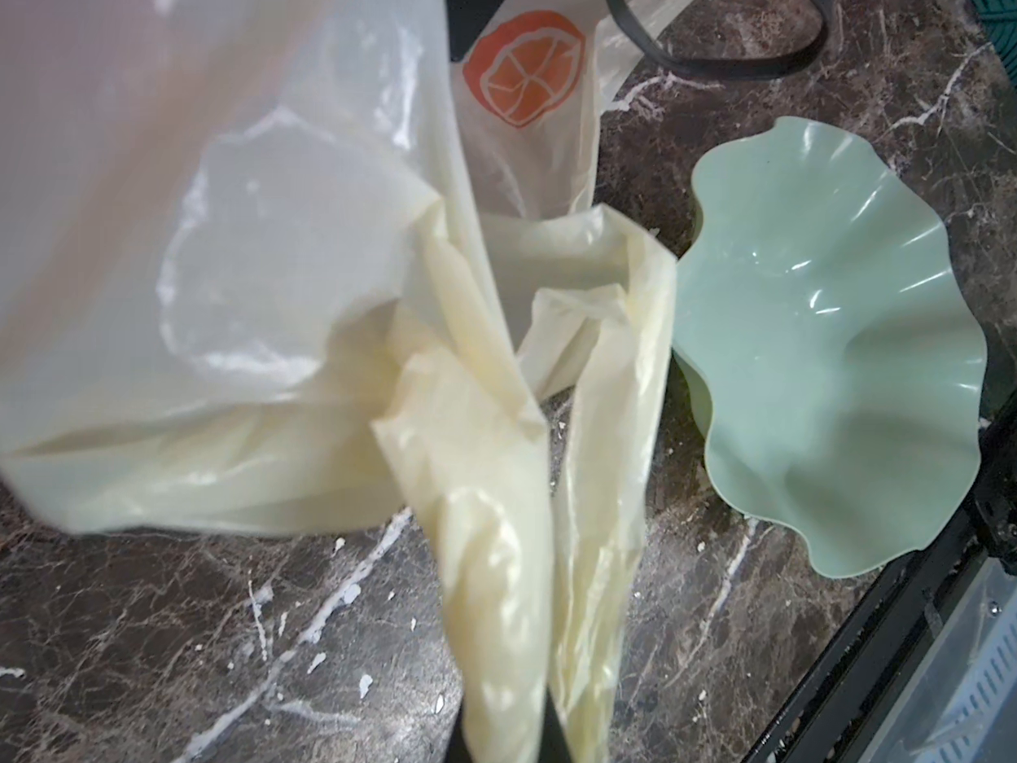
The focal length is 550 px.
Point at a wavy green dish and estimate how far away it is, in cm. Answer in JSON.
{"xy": [827, 333], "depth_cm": 35.7}
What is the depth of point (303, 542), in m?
0.23
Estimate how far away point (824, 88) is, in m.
0.41
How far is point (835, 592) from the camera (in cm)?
33.9
